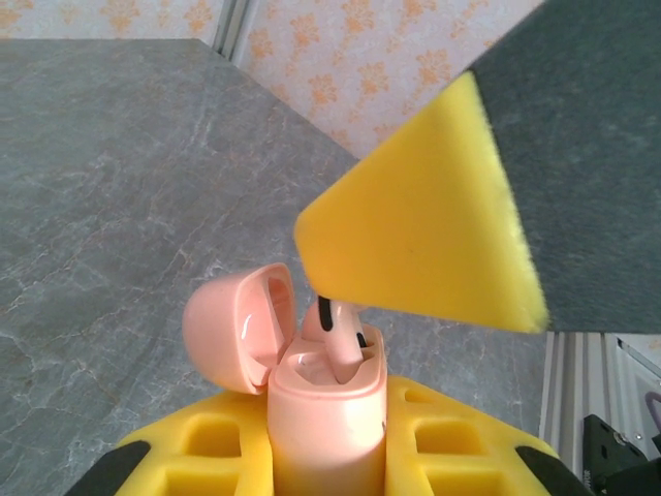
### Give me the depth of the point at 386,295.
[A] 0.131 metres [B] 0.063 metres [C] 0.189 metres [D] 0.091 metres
B

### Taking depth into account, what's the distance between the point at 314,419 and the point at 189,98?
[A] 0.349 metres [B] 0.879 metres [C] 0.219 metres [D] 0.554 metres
D

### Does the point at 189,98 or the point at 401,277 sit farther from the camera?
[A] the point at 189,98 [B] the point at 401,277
A

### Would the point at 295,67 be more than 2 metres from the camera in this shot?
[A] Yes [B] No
B

